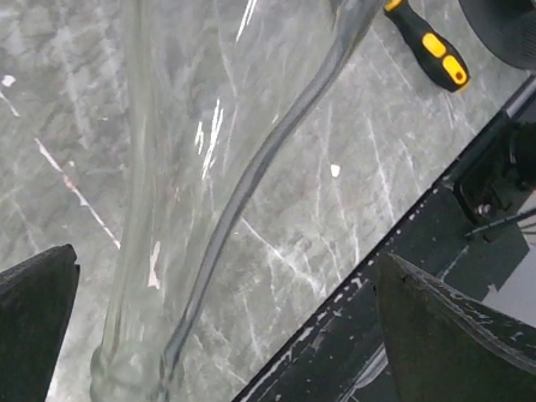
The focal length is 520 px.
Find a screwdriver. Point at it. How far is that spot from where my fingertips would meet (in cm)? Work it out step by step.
Where the fingertips would meet: at (224, 262), depth ~ 14.9 cm
Screwdriver: at (439, 59), depth ~ 45.1 cm
Forward = object depth - fingertip depth = 45.1 - 14.9 = 30.2 cm
Right of the fingertips ~ 17.5 cm
Down from the fingertips ~ -14.1 cm
Straight-line distance = sqrt(forward**2 + right**2 + down**2) = sqrt(30.2**2 + 17.5**2 + (-14.1)**2) = 37.6 cm
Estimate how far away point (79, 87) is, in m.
0.33
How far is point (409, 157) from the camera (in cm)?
45.8
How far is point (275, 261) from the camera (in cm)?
38.5
